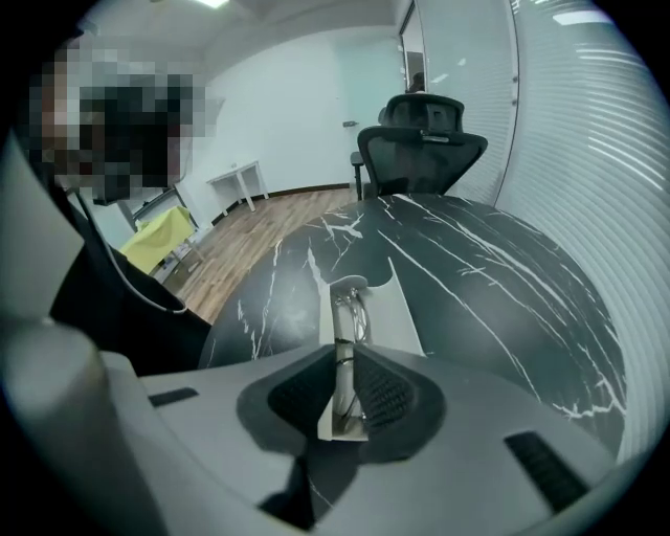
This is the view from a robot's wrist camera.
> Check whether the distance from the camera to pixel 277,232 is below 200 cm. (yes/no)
yes
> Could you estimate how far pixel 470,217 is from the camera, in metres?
0.308 m
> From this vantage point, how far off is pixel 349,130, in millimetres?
1800 mm
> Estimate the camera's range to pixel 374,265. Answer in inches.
9.5 in
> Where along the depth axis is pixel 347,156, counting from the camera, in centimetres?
206.3 cm
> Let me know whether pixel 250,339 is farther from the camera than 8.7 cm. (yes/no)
yes
